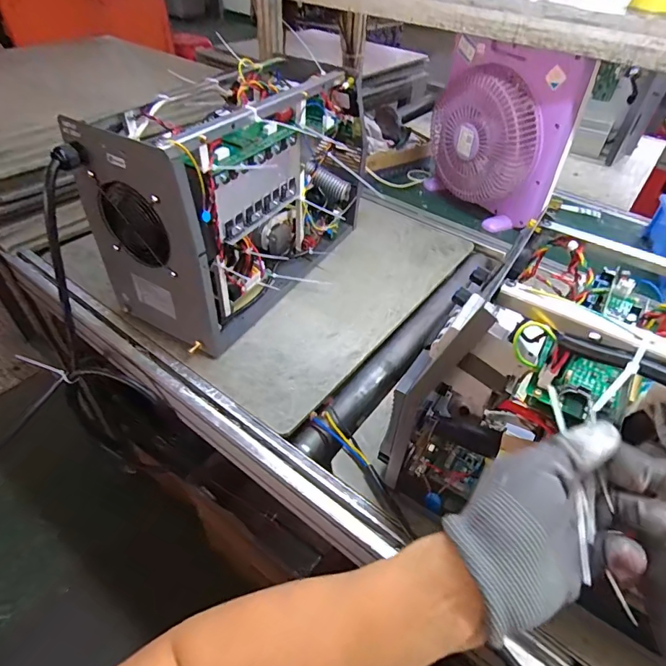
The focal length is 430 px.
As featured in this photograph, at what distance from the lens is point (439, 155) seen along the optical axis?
40.31 inches

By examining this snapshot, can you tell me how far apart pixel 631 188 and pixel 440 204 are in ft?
1.878

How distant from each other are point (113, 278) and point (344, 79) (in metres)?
0.498

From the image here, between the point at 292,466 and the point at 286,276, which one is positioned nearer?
the point at 292,466

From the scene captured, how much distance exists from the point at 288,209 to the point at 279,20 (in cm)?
49.2

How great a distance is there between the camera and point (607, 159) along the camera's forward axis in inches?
48.95

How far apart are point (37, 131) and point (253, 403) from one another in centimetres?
63.8

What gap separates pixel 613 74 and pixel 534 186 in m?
0.689

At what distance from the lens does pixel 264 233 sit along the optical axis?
0.760 meters

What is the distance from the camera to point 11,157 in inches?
29.35

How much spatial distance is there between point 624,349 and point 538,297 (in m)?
0.063

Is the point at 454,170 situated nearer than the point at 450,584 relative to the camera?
No

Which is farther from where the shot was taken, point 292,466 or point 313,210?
point 313,210

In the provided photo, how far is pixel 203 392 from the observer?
602 millimetres

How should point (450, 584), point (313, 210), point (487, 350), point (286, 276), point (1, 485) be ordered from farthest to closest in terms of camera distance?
point (1, 485), point (313, 210), point (286, 276), point (487, 350), point (450, 584)

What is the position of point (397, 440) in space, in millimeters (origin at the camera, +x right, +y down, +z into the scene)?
(65, 107, 431)

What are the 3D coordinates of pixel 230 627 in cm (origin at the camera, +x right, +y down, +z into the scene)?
(-6.4, 18.5, 27.1)

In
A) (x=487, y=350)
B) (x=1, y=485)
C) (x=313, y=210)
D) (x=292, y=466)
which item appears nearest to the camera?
(x=487, y=350)

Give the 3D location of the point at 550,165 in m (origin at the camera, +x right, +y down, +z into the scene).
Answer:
(0.425, -0.326, 0.844)

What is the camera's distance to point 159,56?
134.3 cm

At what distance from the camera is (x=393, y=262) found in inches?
33.37

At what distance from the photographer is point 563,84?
75.6cm

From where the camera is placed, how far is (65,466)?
1172 mm
